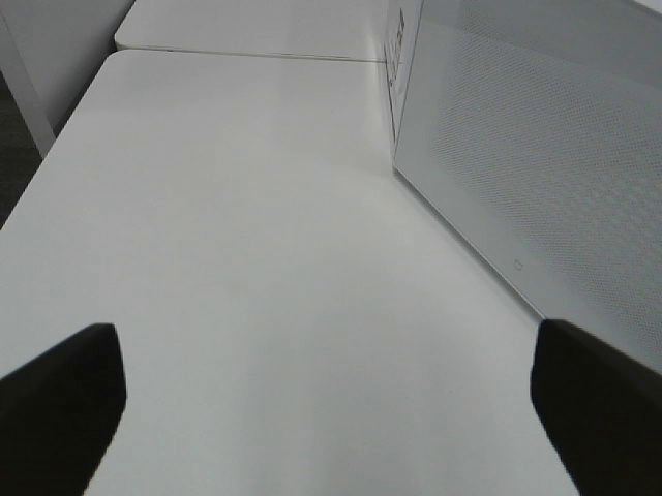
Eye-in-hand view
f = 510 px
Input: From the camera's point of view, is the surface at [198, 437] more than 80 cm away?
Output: no
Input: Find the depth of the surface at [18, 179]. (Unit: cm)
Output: 159.7 cm or so.
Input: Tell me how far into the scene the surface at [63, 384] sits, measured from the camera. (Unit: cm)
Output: 9.5 cm.
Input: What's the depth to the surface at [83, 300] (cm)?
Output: Approximately 41.4 cm.
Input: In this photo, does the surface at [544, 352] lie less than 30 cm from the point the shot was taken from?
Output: yes
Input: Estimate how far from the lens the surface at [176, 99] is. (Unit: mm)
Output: Estimated at 611 mm.
